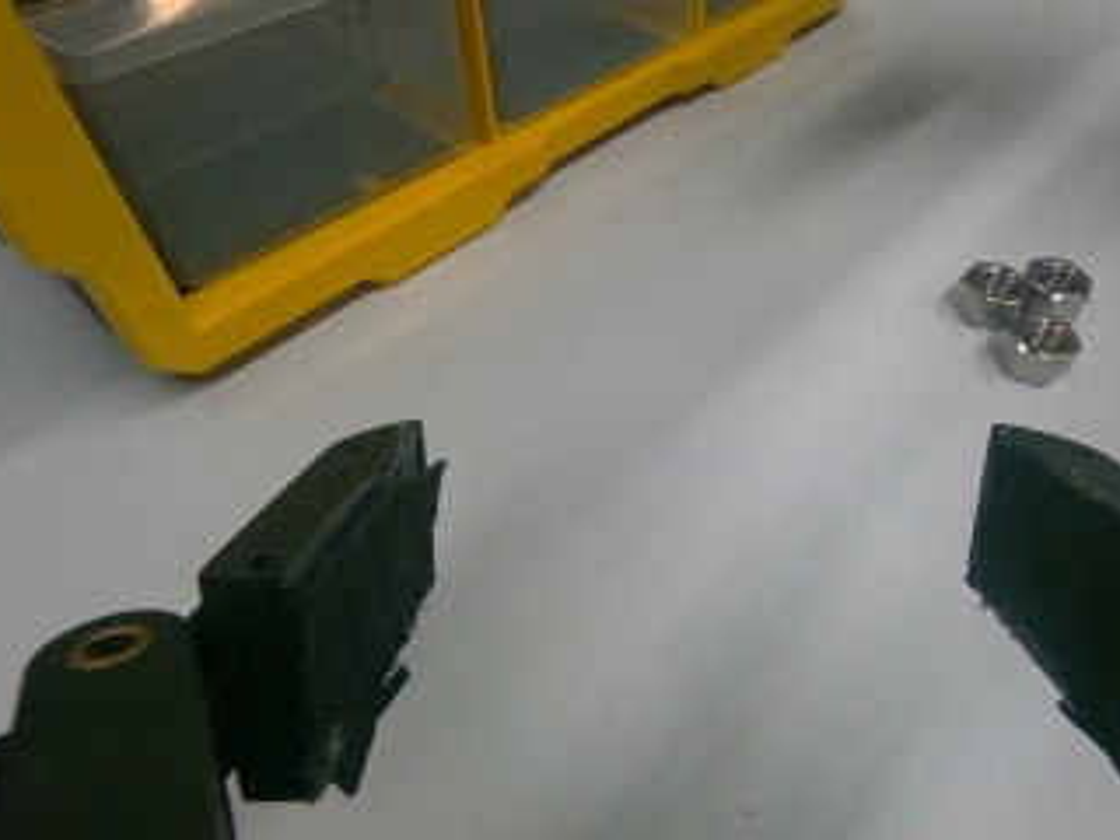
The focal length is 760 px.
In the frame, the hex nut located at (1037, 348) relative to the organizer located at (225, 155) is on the right.
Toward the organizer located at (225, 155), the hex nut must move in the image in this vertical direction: up.
